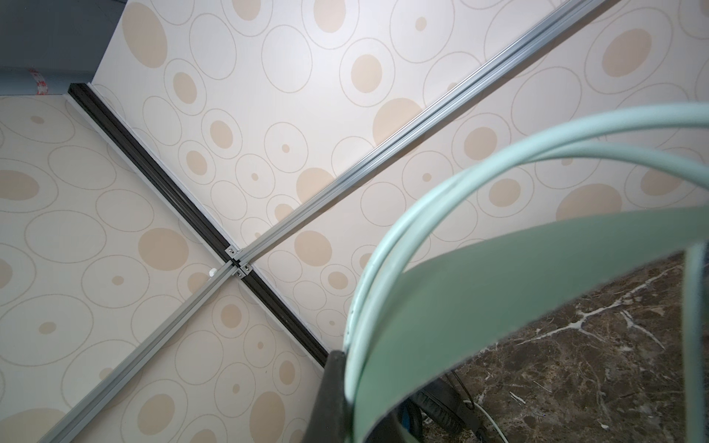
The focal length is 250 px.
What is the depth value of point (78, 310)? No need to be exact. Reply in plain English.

Point (78, 310) has a depth from the camera of 17 inches.

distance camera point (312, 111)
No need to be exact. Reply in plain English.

From the viewpoint of this photo, point (312, 111) is 20 inches away.

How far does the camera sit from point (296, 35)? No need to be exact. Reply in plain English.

From the look of it, point (296, 35) is 18 inches from the camera.

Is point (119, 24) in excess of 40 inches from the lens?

No

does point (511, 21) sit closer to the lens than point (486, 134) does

Yes

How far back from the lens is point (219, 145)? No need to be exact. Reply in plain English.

Point (219, 145) lies at roughly 23 inches from the camera.

